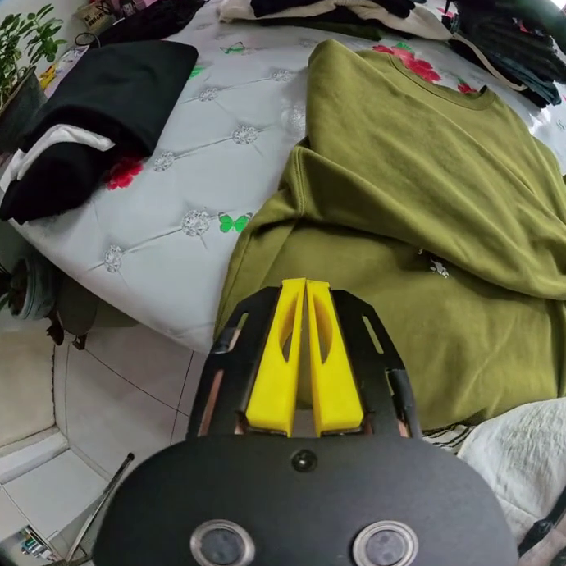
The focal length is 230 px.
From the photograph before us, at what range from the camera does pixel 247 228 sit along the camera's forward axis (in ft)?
0.819

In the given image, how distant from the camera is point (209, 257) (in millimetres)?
277

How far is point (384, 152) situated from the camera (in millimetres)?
261

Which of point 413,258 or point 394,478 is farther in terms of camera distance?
point 413,258

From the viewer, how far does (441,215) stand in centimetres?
23.9

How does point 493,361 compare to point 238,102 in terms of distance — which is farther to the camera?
point 238,102

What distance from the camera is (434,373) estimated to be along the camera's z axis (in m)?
0.229

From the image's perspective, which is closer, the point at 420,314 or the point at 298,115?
the point at 420,314

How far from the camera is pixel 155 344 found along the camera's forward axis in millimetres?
1234

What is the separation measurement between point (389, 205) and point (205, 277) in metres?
0.231

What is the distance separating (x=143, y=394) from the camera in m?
1.180

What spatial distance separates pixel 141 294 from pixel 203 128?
0.883ft

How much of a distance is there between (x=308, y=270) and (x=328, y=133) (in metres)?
0.173

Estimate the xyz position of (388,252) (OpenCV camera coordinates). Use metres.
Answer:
(0.124, -0.037, 0.253)

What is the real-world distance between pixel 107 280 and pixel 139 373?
4.061 feet

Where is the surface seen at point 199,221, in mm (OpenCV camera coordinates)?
(-110, -80, 286)

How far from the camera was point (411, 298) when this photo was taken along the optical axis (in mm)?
240
